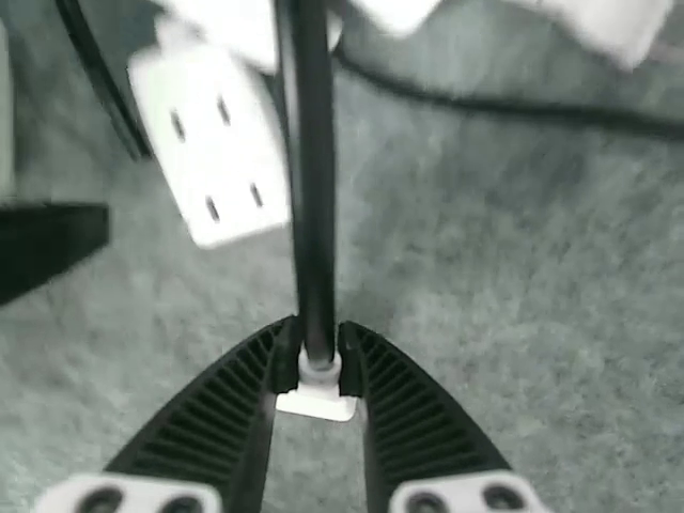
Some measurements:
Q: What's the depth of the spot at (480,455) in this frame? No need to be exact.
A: Roughly 3 inches from the viewpoint.
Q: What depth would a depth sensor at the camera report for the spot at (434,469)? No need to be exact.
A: The camera is 3 inches from the spot at (434,469).
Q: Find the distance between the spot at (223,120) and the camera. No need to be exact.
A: It's roughly 5 inches from the lens.
